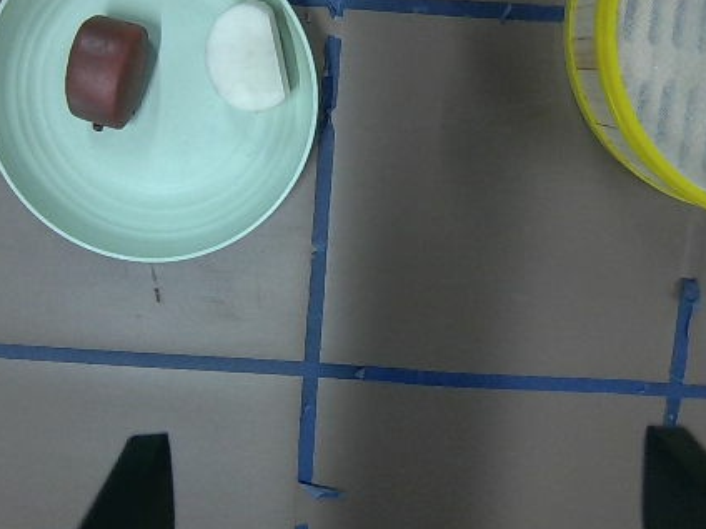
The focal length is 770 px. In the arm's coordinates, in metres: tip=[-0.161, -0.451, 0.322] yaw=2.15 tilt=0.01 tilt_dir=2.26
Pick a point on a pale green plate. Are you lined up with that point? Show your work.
Pale green plate: at (169, 188)
Spot straight below the gripper: (361, 207)
Gap right in the image ≈ -0.120 m
Gap up in the image ≈ 0.015 m
Image right, in the arm's axes = (cos(yaw), sin(yaw)) = (cos(2.15), sin(2.15)) = (-0.547, 0.837)
Image up, in the arm's axes = (-sin(yaw), cos(yaw)) = (-0.837, -0.547)
Move = gap right * image right + gap up * image up = -0.120 * (-0.547, 0.837) + 0.015 * (-0.837, -0.547) = (0.053, -0.109) m
New position = tip + move = (-0.161, -0.451) + (0.053, -0.109) = (-0.108, -0.560) m
Distance to move = sqrt(0.053^2 + (-0.109)^2) = 0.121 m
Lined up (within 0.02 m)? 0.121 >= 0.02, so no
